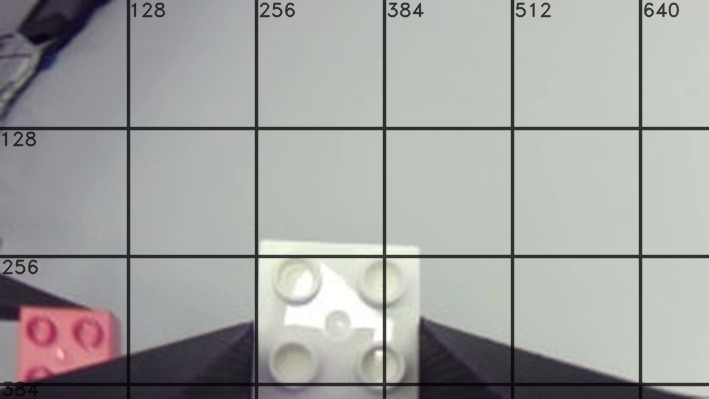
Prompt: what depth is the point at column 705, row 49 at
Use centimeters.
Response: about 30.1 centimeters

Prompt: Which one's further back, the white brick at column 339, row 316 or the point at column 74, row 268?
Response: the point at column 74, row 268

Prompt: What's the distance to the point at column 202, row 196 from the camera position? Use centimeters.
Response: about 47.3 centimeters

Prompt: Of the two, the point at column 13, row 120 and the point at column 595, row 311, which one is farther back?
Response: the point at column 13, row 120

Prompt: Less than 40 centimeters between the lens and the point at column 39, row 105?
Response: no

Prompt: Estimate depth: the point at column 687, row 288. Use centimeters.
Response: about 24.6 centimeters

